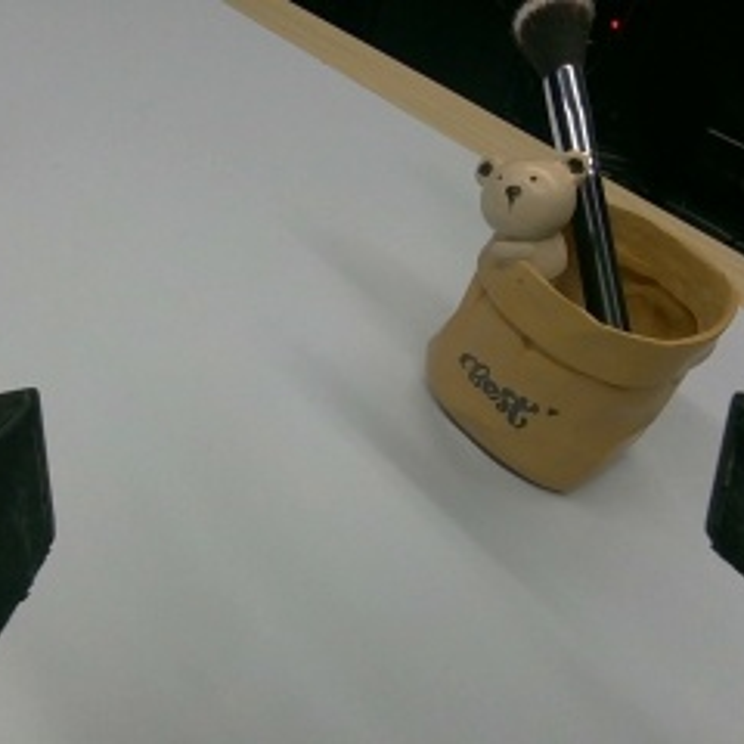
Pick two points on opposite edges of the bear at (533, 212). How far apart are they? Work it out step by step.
True size: about 3.1 cm
Edges: (533, 159), (533, 265)
Size in pixels = 265 - 159 = 106 px
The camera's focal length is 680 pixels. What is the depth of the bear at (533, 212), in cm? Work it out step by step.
Depth = focal length * true size / size in pixels = 680 * 3.1 / 106 = 19.9 cm
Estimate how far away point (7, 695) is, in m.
0.173
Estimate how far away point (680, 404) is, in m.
0.282
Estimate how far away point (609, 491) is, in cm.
24.5
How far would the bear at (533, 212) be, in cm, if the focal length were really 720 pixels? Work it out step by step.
Depth = focal length * true size / size in pixels = 720 * 3.1 / 106 = 21.1 cm
